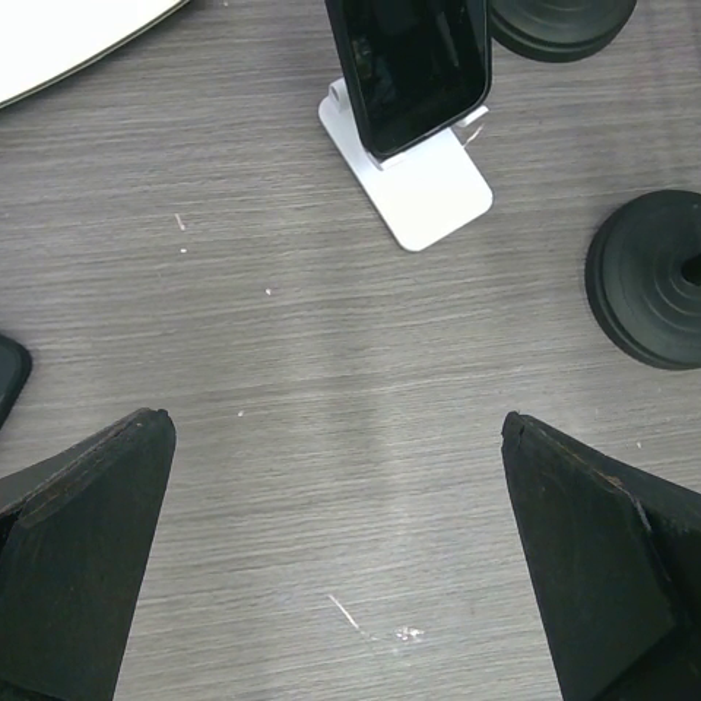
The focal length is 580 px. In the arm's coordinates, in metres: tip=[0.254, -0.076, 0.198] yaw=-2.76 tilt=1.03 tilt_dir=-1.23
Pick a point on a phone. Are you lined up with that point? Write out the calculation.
Phone: pixel (414, 57)
Spot straight below the gripper: (319, 434)
Offset right in the picture ≈ 0.040 m
Offset up in the picture ≈ 0.169 m
Picture right, in the arm's axes = (cos(yaw), sin(yaw)) = (cos(-2.76), sin(-2.76)) = (-0.928, -0.372)
Picture up, in the arm's axes = (-sin(yaw), cos(yaw)) = (0.372, -0.928)
Move = offset right · picture right + offset up · picture up = 0.040 · (-0.928, -0.372) + 0.169 · (0.372, -0.928) = (0.026, -0.172) m
New position = tip + move = (0.254, -0.076) + (0.026, -0.172) = (0.280, -0.248) m
Length of the move = √(0.026² + (-0.172)²) = 0.174 m
Lined up (within 0.02 m)? 0.174 ≥ 0.02, so no
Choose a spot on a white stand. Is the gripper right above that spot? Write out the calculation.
White stand: pixel (430, 189)
Spot straight below the gripper: (319, 434)
Offset right in the picture ≈ 0.065 m
Offset up in the picture ≈ 0.145 m
Picture right, in the arm's axes = (cos(yaw), sin(yaw)) = (cos(-2.76), sin(-2.76)) = (-0.928, -0.372)
Picture up, in the arm's axes = (-sin(yaw), cos(yaw)) = (0.372, -0.928)
Move = offset right · picture right + offset up · picture up = 0.065 · (-0.928, -0.372) + 0.145 · (0.372, -0.928) = (-0.006, -0.159) m
New position = tip + move = (0.254, -0.076) + (-0.006, -0.159) = (0.248, -0.235) m
Length of the move = √((-0.006)² + (-0.159)²) = 0.159 m
Lined up (within 0.02 m)? 0.159 ≥ 0.02, so no
